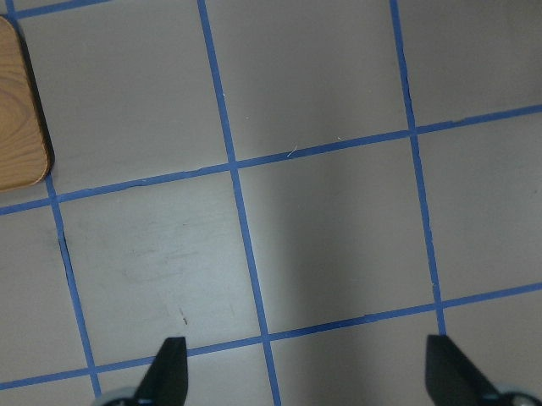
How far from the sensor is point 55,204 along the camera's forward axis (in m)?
0.517

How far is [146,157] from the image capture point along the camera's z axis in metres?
0.514

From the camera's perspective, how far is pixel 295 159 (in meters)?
0.517

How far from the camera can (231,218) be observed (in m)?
0.522

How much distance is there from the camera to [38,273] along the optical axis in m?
0.524

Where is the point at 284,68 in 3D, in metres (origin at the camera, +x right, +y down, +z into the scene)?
(0.012, -0.173, 0.508)

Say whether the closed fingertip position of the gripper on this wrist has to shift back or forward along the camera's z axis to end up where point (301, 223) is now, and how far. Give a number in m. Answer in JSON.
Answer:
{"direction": "forward", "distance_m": 0.364}

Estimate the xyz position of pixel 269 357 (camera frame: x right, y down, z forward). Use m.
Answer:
(-0.007, 0.213, 0.538)

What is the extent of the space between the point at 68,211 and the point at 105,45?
0.221 meters

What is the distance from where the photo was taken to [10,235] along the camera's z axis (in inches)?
20.45

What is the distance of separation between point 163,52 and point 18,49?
18.5 cm

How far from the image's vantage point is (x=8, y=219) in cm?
51.8

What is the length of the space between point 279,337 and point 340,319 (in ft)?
0.285

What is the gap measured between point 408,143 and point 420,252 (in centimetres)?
14.8

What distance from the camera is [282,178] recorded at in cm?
51.9

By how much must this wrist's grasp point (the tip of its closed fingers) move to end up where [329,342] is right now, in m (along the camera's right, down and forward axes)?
(0.064, 0.134, 0.377)

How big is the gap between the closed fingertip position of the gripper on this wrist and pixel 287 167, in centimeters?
37.2

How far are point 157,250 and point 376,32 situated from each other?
15.98 inches

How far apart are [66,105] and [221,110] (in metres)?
0.201

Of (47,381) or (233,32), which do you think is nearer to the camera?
(233,32)

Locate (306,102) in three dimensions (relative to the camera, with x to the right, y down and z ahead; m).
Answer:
(0.042, -0.130, 0.512)

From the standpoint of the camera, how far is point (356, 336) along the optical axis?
53.8 cm

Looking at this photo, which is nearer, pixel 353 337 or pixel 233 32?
pixel 233 32

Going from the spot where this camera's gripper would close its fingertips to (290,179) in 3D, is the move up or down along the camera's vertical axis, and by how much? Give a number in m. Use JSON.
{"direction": "up", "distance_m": 0.088}
